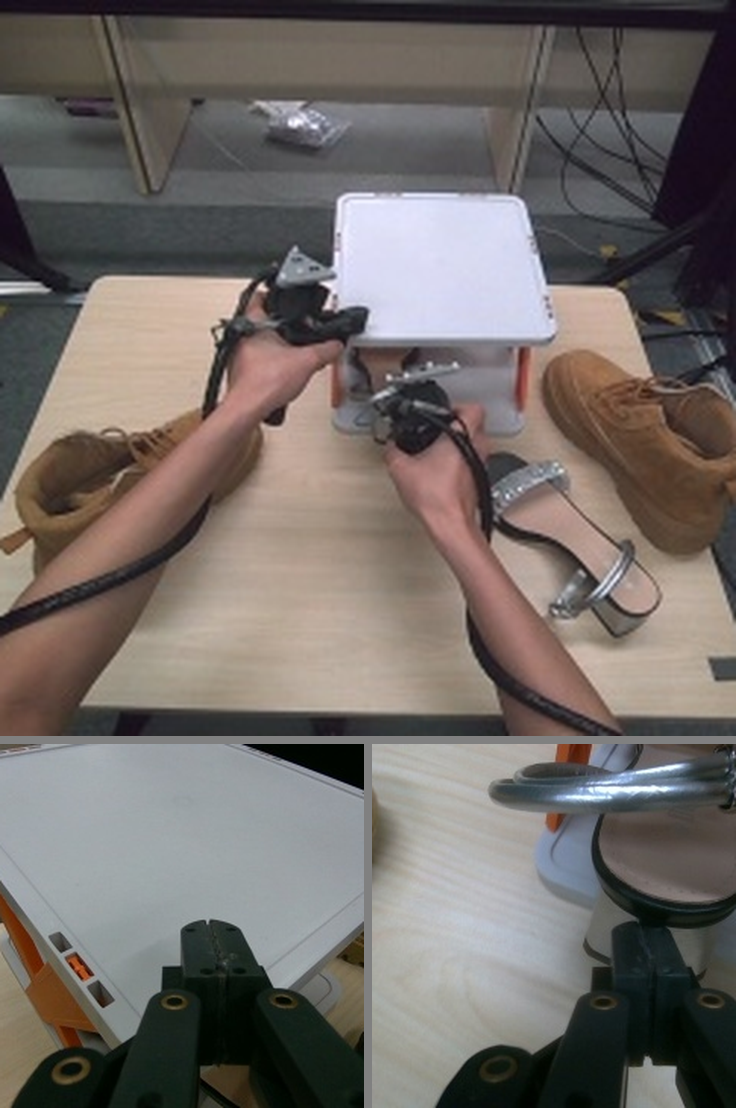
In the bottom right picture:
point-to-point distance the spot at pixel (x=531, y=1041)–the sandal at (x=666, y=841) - 107 mm
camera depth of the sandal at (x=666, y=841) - 97 mm
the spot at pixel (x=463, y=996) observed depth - 168 mm
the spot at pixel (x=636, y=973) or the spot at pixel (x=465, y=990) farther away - the spot at pixel (x=465, y=990)
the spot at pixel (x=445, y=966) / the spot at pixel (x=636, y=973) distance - 124 mm
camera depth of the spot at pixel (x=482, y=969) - 173 mm
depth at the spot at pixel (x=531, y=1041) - 154 mm
